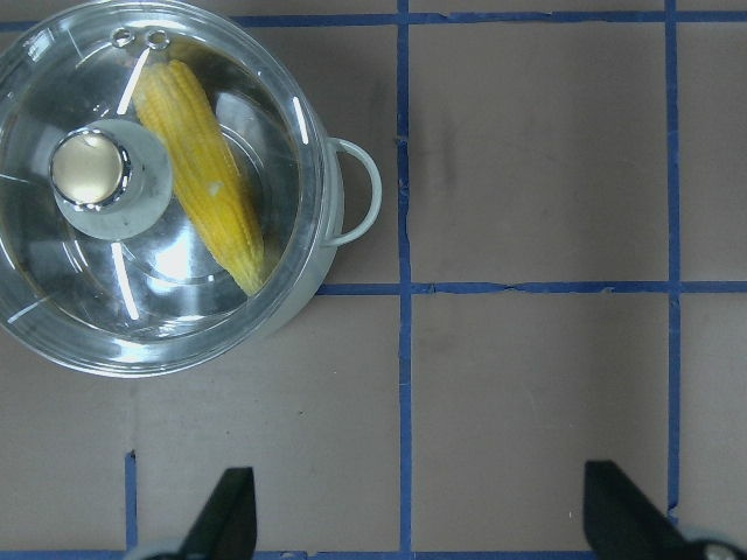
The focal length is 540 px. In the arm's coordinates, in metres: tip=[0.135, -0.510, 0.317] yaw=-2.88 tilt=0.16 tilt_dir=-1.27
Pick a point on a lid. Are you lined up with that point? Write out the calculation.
Lid: at (161, 158)
Where the gripper would land: (394, 365)
Offset right in the image ~ -0.133 m
Offset up in the image ~ 0.138 m
Image right, in the arm's axes = (cos(yaw), sin(yaw)) = (cos(-2.88), sin(-2.88)) = (-0.966, -0.259)
Image up, in the arm's axes = (-sin(yaw), cos(yaw)) = (0.259, -0.966)
Move = offset right * image right + offset up * image up = -0.133 * (-0.966, -0.259) + 0.138 * (0.259, -0.966) = (0.164, -0.099) m
Goal = tip + move = (0.135, -0.510) + (0.164, -0.099) = (0.299, -0.609) m
Length of the move = sqrt(0.164**2 + (-0.099)**2) = 0.192 m
Lined up (within 0.02 m)? 0.192 >= 0.02, so no
